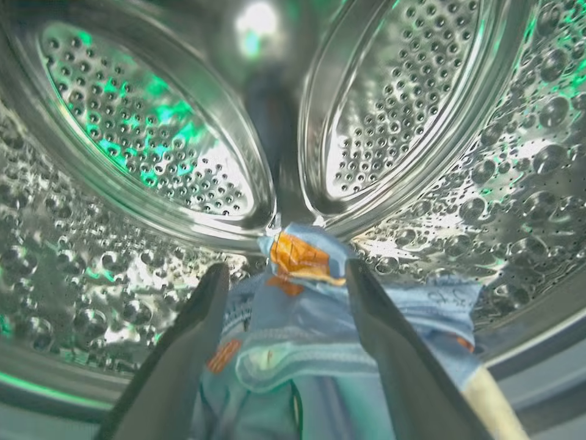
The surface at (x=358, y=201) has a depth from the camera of 39.5 cm.
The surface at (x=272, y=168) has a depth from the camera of 37.0 cm.
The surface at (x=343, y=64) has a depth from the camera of 32.1 cm.
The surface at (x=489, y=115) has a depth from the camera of 30.2 cm.
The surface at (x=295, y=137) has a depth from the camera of 35.3 cm.
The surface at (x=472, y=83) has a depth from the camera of 30.9 cm.
